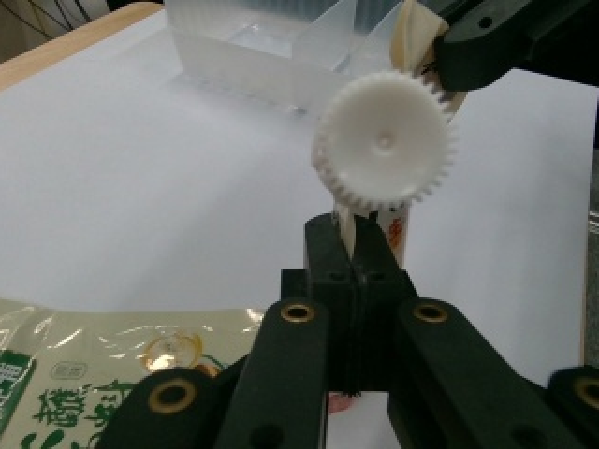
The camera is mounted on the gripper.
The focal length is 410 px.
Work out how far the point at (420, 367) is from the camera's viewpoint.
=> 2.5 in
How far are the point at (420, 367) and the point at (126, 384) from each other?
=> 6.7 in
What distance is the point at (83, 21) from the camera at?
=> 62.0 in
